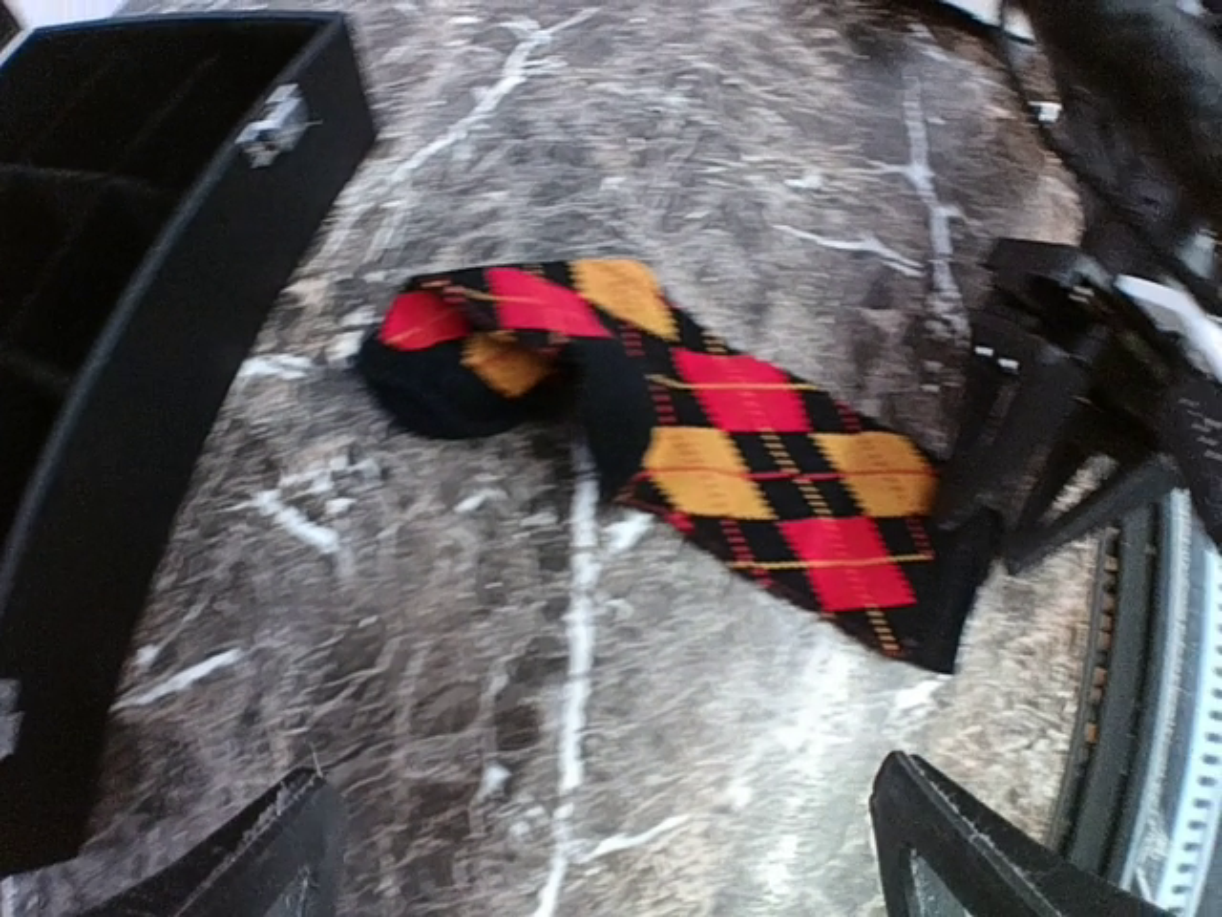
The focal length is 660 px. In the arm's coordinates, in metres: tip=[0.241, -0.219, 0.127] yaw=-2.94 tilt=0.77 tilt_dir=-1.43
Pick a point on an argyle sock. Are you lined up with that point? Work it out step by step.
Argyle sock: at (795, 488)
Where the gripper would land if lowered vertically: (589, 747)
Error right in the image ≈ 0.075 m
Error up in the image ≈ 0.087 m
Image right, in the arm's axes = (cos(yaw), sin(yaw)) = (cos(-2.94), sin(-2.94)) = (-0.980, -0.200)
Image up, in the arm's axes = (-sin(yaw), cos(yaw)) = (0.200, -0.980)
Move = error right · image right + error up · image up = 0.075 · (-0.980, -0.200) + 0.087 · (0.200, -0.980) = (-0.056, -0.100) m
Target = tip + move = (0.241, -0.219) + (-0.056, -0.100) = (0.185, -0.319) m
Distance to move = √((-0.056)² + (-0.100)²) = 0.115 m
Lined up (within 0.02 m)? 0.115 ≥ 0.02, so no
